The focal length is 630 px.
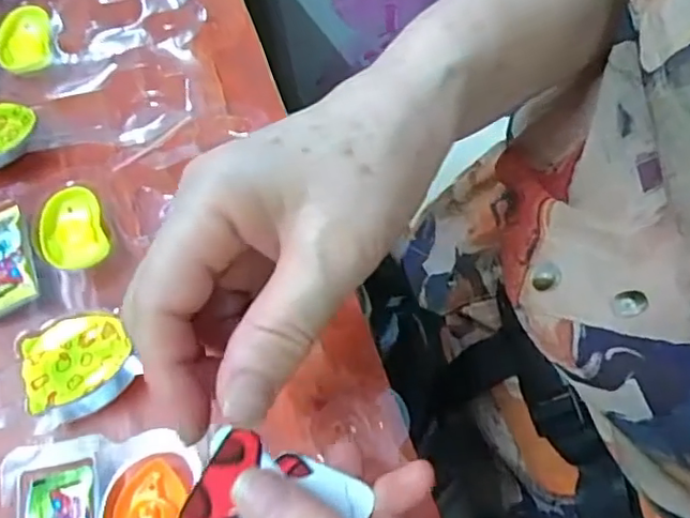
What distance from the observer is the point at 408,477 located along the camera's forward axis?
196 millimetres

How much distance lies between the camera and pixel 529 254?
0.264m

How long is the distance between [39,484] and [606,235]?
0.850 ft

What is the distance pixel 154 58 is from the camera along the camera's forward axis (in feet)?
1.227

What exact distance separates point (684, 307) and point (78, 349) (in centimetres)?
25.3

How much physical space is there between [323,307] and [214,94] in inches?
9.22

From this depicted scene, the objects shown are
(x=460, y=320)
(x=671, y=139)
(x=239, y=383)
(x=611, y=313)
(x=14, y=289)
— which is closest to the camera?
(x=239, y=383)

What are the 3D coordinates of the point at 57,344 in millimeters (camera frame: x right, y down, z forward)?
(-135, 40, 296)

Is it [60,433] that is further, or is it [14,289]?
[14,289]

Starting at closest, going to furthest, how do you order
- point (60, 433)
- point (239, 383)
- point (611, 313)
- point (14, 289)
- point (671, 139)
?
1. point (239, 383)
2. point (671, 139)
3. point (611, 313)
4. point (60, 433)
5. point (14, 289)

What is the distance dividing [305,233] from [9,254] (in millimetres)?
208

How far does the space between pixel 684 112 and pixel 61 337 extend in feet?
0.898

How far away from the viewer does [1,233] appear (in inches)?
12.79

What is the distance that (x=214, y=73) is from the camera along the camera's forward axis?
1.253ft

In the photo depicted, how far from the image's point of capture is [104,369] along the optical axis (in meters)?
0.284

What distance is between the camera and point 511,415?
328 mm

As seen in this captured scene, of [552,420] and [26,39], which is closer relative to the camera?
[552,420]

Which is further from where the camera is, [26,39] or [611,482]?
[26,39]

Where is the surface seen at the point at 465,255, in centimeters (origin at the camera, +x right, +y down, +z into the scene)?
(6.8, -0.2, 35.7)

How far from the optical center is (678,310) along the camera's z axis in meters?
0.215

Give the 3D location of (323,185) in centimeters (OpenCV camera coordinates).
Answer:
(-0.7, -2.2, 18.8)

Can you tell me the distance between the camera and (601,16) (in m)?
0.277

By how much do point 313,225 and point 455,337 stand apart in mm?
203
